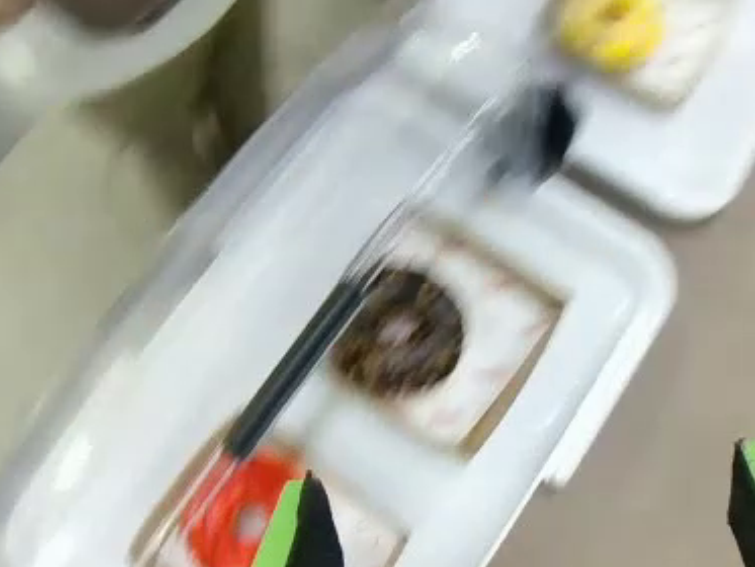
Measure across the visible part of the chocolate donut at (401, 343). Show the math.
Actual size ~ 8.7 cm
Edge pixels: (371, 393), (439, 285)
Size in the image = sqrt((439 - 371)**2 + (393 - 285)**2) = 128 px
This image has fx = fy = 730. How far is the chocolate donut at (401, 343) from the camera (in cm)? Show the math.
Depth = focal length * actual size / size in the image = 730 * 8.7 / 128 = 49.6 cm
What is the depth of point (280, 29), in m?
1.712
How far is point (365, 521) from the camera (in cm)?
46.0
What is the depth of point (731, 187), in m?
0.537
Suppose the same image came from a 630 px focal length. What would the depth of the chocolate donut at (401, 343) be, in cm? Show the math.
Depth = focal length * actual size / size in the image = 630 * 8.7 / 128 = 42.8 cm
